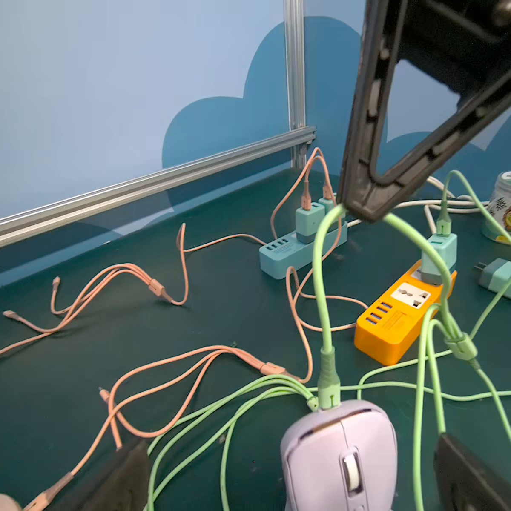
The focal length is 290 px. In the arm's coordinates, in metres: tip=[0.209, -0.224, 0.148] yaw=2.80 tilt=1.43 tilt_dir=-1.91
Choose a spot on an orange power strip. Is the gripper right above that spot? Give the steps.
Orange power strip: pixel (388, 325)
Spot straight below the gripper: (295, 479)
Gap right in the image ≈ 0.092 m
Gap up in the image ≈ 0.159 m
Image right, in the arm's axes = (cos(yaw), sin(yaw)) = (cos(2.80), sin(2.80)) = (-0.942, 0.335)
Image up, in the arm's axes = (-sin(yaw), cos(yaw)) = (-0.335, -0.942)
Move = gap right * image right + gap up * image up = 0.092 * (-0.942, 0.335) + 0.159 * (-0.335, -0.942) = (-0.140, -0.119) m
New position = tip + move = (0.209, -0.224) + (-0.140, -0.119) = (0.069, -0.343) m
Length of the move = sqrt((-0.140)^2 + (-0.119)^2) = 0.184 m
Lined up (within 0.02 m)? 0.184 >= 0.02, so no
